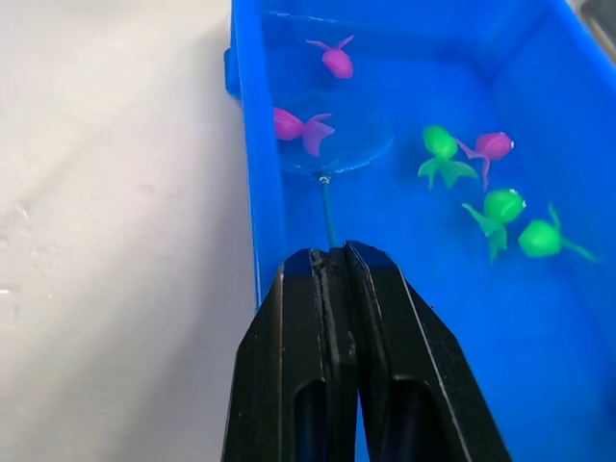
(1) Compute the depth difference, the spot at pixel column 479, row 75 minus the spot at pixel column 52, row 431. Reply in plain English.
Solution: Depth difference is 11.1 centimeters.
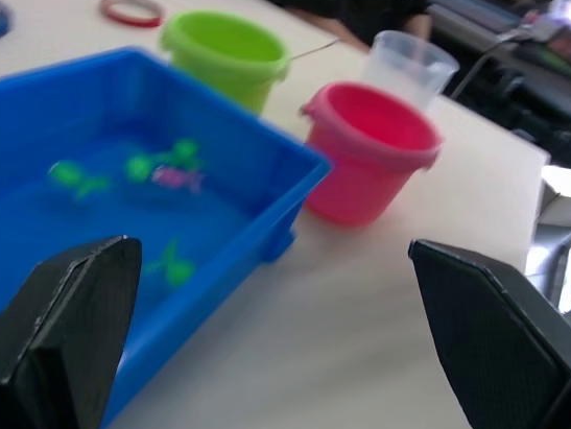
(2) Compute the depth difference, the spot at pixel column 353, row 100 minus the spot at pixel column 264, row 227. Reply in plain English.
Solution: Depth difference is 16.4 centimeters.
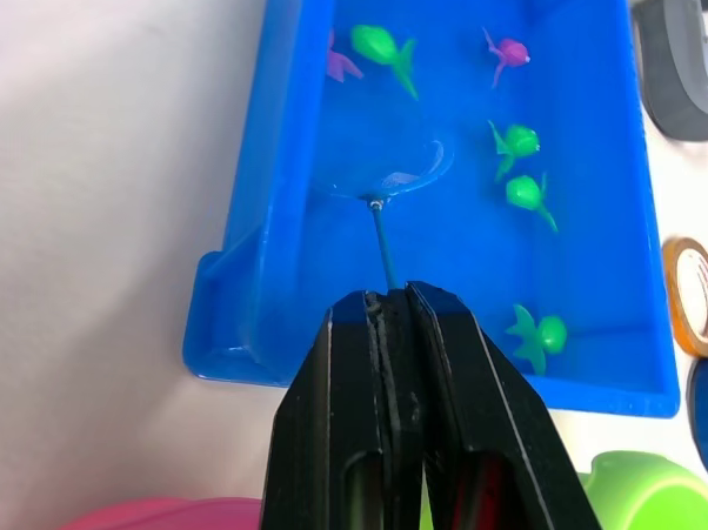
(3) Compute the depth difference, the spot at pixel column 220, row 411 minus the spot at pixel column 353, row 344. Reply in plain English.
Solution: Depth difference is 10.0 centimeters.
